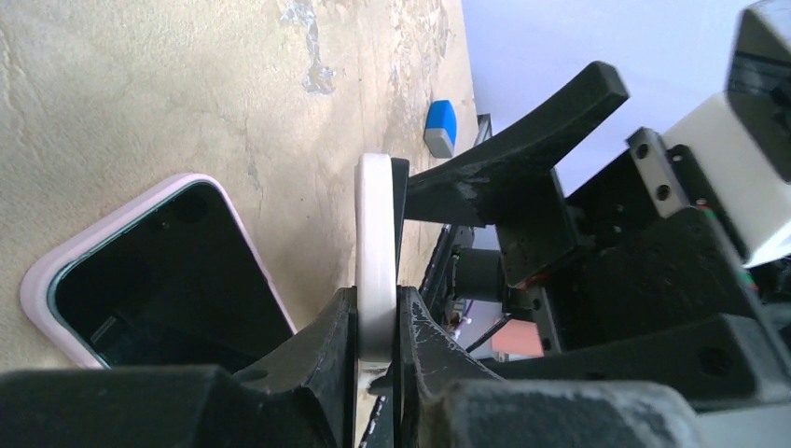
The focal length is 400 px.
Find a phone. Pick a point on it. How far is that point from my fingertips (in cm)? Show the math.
Where the fingertips would meet: pixel (380, 295), depth ≈ 14.8 cm
Phone: pixel (149, 294), depth ≈ 14.4 cm
Ahead = object depth - fingertip depth = 14.4 - 14.8 = -0.4 cm
Right of the fingertips ≈ -8.3 cm
Down from the fingertips ≈ -0.1 cm
Total distance = √(ahead² + right² + down²) = √((-0.4)² + (-8.3)² + (-0.1)²) = 8.3 cm
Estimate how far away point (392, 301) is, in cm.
12.2
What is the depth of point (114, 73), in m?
0.138
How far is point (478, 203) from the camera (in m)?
0.205
